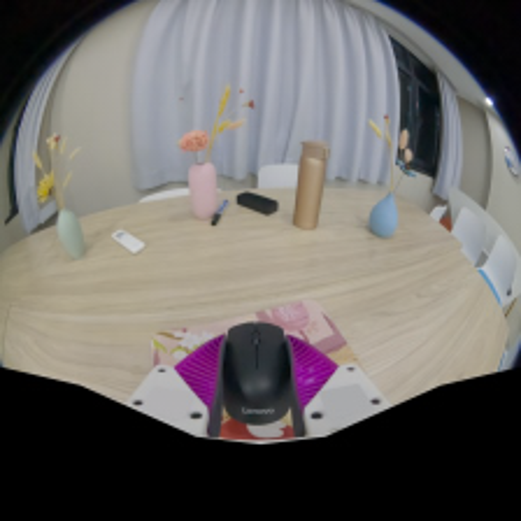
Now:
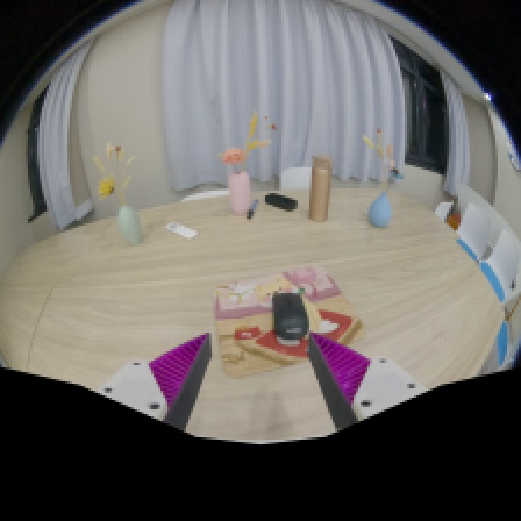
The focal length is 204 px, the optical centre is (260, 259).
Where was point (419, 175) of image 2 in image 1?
[410, 178]
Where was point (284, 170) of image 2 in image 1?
[263, 167]
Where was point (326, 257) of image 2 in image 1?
[320, 282]
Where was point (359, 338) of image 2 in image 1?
hidden
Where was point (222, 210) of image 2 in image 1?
[181, 213]
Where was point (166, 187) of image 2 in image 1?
[130, 186]
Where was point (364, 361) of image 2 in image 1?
on the gripper
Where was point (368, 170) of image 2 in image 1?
[357, 171]
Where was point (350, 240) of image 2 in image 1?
[349, 256]
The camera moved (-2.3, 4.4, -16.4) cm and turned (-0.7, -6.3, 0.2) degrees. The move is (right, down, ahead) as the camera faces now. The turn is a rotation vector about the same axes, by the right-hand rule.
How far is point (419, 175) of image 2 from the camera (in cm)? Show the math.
In image 1: (410, 178)
Lens distortion: too large to triangulate
Estimated depth ≈ 136.6 cm
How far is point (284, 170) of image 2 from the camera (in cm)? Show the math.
In image 1: (263, 167)
Lens distortion: too large to triangulate
Estimated depth ≈ 113.1 cm
